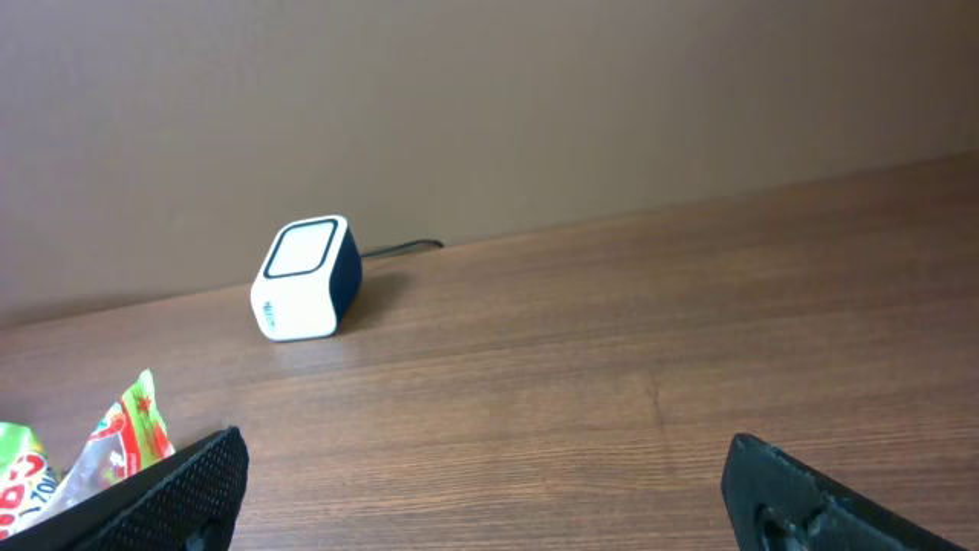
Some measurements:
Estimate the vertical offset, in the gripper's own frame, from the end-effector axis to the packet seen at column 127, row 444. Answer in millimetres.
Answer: down 182 millimetres
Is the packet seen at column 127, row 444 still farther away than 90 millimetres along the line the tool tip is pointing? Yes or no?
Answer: yes
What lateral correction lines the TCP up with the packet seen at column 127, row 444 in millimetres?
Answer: left 253 millimetres
